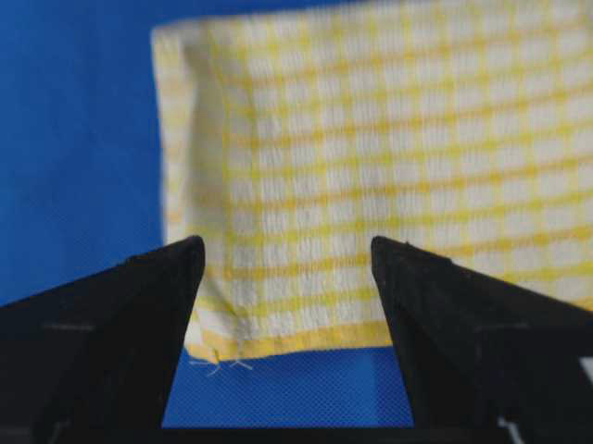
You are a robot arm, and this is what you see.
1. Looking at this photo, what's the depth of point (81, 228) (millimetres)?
~246 mm.
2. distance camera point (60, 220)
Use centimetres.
~25 cm.
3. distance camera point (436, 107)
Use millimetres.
~234 mm.
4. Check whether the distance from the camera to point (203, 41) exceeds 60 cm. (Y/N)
N.
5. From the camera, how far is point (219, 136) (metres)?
~0.24 m.
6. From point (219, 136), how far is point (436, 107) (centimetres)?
~9 cm.
